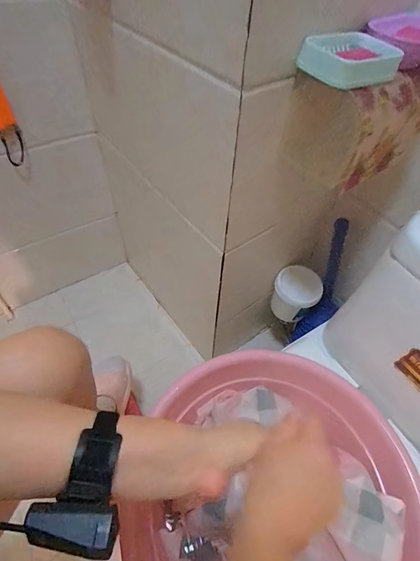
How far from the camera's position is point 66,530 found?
24.8 centimetres

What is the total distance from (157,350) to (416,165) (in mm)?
899

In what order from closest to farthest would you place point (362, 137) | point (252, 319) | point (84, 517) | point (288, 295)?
point (84, 517) < point (362, 137) < point (288, 295) < point (252, 319)

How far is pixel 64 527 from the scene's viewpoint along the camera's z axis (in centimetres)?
24.9

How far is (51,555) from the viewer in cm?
76.5

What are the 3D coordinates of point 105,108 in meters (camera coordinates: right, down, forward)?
(-0.266, -0.436, 0.815)

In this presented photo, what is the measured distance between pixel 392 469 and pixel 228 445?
0.277 m

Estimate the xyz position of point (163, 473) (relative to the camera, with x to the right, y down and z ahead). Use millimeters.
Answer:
(-42, 174, 291)

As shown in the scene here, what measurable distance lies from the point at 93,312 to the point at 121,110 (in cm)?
68.7

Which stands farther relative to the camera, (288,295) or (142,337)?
(142,337)

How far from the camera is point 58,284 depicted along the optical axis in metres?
1.221

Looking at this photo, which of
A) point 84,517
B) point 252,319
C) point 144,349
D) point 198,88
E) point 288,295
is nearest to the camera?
point 84,517

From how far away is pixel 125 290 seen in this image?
4.048 ft

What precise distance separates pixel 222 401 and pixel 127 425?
0.232 m

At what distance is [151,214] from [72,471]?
1.015 m

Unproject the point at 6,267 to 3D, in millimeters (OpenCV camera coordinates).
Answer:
(-674, -44, 1066)

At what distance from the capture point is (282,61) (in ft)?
1.542

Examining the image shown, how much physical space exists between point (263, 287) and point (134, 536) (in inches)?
25.91

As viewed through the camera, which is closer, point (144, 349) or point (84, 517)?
point (84, 517)

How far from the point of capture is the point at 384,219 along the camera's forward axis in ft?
2.431

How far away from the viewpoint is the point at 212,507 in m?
0.337

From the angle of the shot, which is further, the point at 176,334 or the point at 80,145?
the point at 176,334

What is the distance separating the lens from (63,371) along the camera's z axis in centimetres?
36.6
